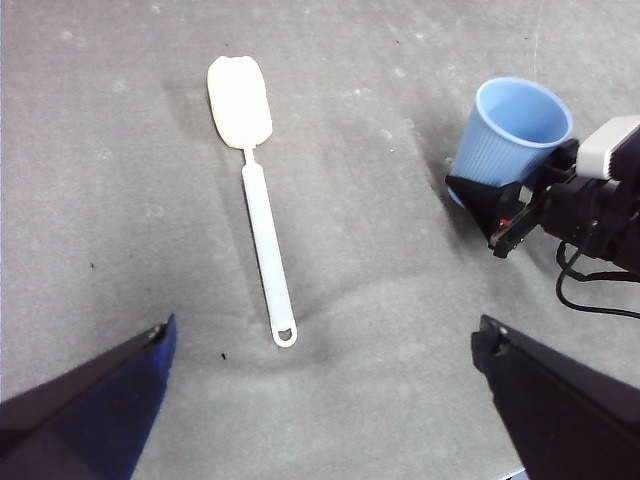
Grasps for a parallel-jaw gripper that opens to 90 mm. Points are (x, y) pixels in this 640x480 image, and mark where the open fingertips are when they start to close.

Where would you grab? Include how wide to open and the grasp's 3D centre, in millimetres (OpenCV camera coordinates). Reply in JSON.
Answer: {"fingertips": [[223, 165], [275, 153]], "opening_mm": 53, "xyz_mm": [-73, -77, 429]}

